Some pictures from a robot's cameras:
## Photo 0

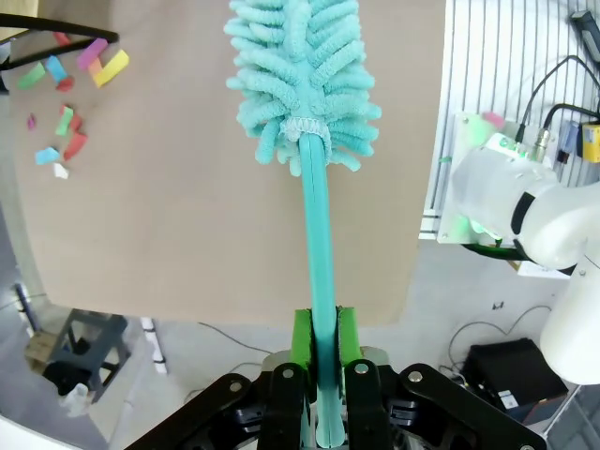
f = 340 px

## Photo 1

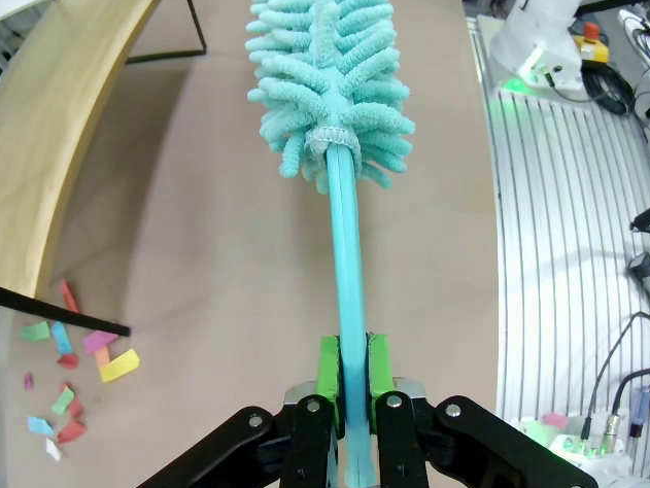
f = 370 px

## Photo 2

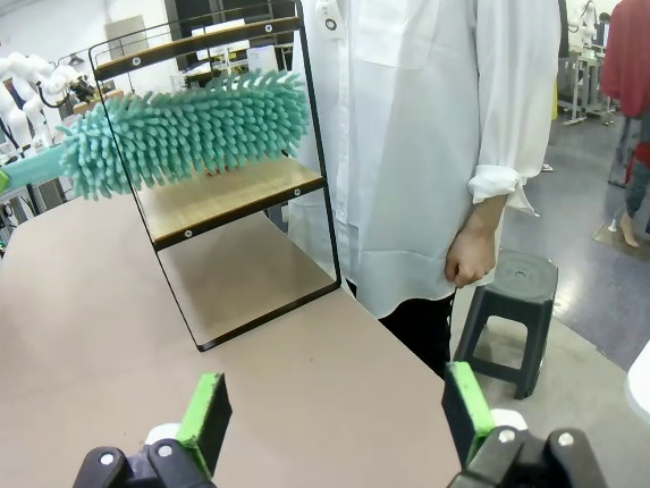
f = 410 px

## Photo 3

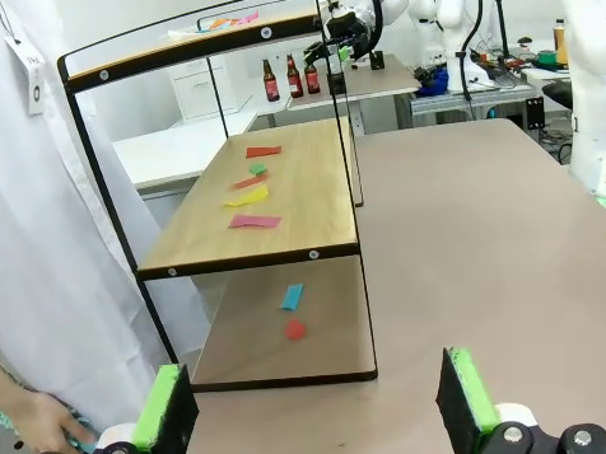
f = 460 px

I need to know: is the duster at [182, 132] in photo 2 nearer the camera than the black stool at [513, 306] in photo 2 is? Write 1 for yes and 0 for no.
1
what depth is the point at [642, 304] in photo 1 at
The camera is 0.49 m from the point at [642, 304] in photo 1.
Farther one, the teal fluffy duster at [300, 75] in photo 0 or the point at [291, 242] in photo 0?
The point at [291, 242] in photo 0 lies farther out.
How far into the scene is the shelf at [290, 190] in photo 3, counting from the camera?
Around 0.49 m.
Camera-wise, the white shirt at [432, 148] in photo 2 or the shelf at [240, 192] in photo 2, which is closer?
The shelf.
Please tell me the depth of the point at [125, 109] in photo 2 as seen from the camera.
About 0.38 m.
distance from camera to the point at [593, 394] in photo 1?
0.44 m or so.
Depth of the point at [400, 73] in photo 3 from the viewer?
Roughly 2.25 m.
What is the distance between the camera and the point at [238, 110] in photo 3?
Looks like 2.11 m.
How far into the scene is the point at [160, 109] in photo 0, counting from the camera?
Roughly 0.36 m.
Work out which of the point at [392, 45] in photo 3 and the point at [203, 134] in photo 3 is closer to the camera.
Should be the point at [203, 134] in photo 3.
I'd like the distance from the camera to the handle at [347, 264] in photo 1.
About 0.13 m.
